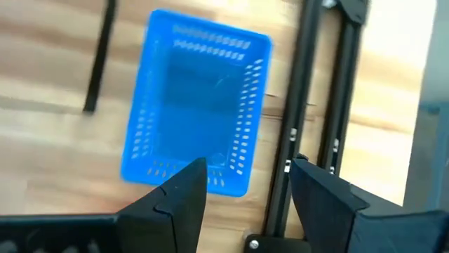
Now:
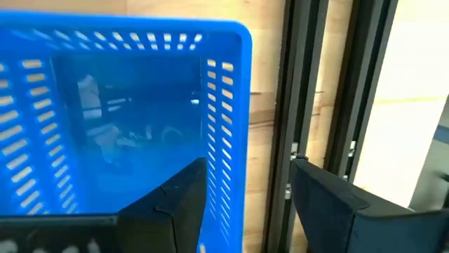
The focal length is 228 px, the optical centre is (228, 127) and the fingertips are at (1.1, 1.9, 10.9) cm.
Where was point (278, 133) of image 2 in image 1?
[283, 124]
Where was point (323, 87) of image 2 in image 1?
[315, 102]
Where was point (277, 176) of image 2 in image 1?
[279, 159]
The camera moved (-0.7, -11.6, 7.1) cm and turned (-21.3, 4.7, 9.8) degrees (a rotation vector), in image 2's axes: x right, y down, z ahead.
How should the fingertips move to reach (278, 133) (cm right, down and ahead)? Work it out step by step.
Same point in image 1: (283, 124)
Lens distortion: small
With the camera's turn undone = (283, 124) rotated by (21.3, -4.7, -9.8) degrees = (258, 27)
Shift in y = 27 − 133 = -106 px
Pixels from centre = 27 − 127 = -100 px
Depth = (focal length × move down − pixels from centre × move ahead) / shift = (228 × (-11.6) − (-100) × 7.1) / (-106) = (-2644.8 − (-710)) / (-106) = -1934.8 / (-106) = 18.3 cm
Right of the camera = (x − centre x) × depth / focal length = (278 − 228) × 18.3 / 228 = 4.0 cm
Down from the camera = (y − centre y) × depth / focal length = (133 − 127) × 18.3 / 228 = 0.5 cm
Offset = (right, down, depth) − fingertips = (4.0, 0.5, 18.3) − (1.1, 1.9, 10.9) = (2.9, -1.4, 7.4) cm
Between the fingers? no
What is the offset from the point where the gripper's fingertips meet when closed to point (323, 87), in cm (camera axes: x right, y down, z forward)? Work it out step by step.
Same point in image 1: (315, 102)
Lens distortion: small
With the camera's turn undone = (315, 102) rotated by (21.3, -4.7, -9.8) degrees = (290, -5)
Shift in y = -5 − 87 = -92 px
Pixels from centre = -5 − 127 = -132 px
Depth = (focal length × move down − pixels from centre × move ahead) / shift = (228 × (-11.6) − (-132) × 7.1) / (-92) = (-2644.8 − (-937.2)) / (-92) = -1707.6 / (-92) = 18.6 cm
Right of the camera = (x − centre x) × depth / focal length = (323 − 228) × 18.6 / 228 = 7.8 cm
Down from the camera = (y − centre y) × depth / focal length = (87 − 127) × 18.6 / 228 = -3.3 cm
Offset = (right, down, depth) − fingertips = (7.8, -3.3, 18.6) − (1.1, 1.9, 10.9) = (6.7, -5.2, 7.7) cm
Between the fingers? no
